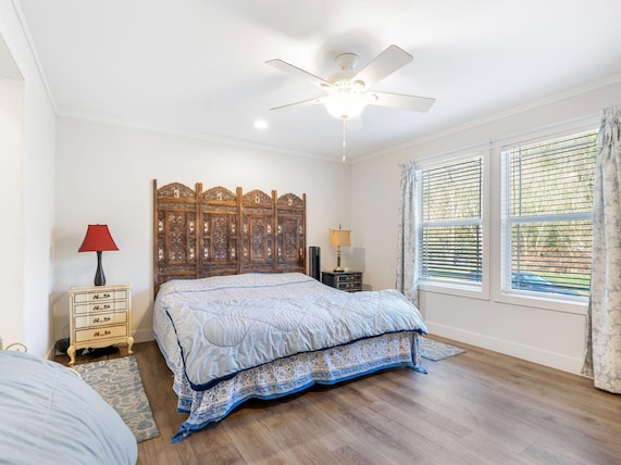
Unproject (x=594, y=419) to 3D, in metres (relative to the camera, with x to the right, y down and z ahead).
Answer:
(1.92, 1.27, 2.24)

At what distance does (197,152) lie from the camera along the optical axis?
4.26 meters

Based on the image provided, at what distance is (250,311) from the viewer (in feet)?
8.35

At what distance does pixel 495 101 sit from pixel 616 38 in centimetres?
104

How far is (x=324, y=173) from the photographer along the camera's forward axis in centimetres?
542

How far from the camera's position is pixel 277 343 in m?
2.33

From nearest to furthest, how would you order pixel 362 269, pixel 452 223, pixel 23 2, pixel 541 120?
1. pixel 23 2
2. pixel 541 120
3. pixel 452 223
4. pixel 362 269

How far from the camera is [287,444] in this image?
1923 millimetres

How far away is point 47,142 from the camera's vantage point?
3021 mm

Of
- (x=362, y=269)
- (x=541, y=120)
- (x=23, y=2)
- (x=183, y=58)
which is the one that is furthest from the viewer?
(x=362, y=269)

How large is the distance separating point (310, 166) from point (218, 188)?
1.60 m

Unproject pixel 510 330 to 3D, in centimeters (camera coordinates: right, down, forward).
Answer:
(210, 104, 347)

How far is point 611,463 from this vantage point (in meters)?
1.81

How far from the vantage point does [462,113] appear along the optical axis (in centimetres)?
359

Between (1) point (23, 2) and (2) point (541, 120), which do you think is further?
(2) point (541, 120)

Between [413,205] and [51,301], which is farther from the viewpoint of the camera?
[413,205]

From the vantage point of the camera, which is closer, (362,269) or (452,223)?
(452,223)

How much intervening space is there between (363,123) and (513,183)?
5.79 feet

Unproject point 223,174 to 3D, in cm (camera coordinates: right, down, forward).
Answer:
(-120, -80, 445)

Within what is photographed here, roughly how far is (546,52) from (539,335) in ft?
8.28

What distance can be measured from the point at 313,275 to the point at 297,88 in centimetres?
282

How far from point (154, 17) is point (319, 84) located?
1.12 meters

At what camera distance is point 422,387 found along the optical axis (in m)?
2.68
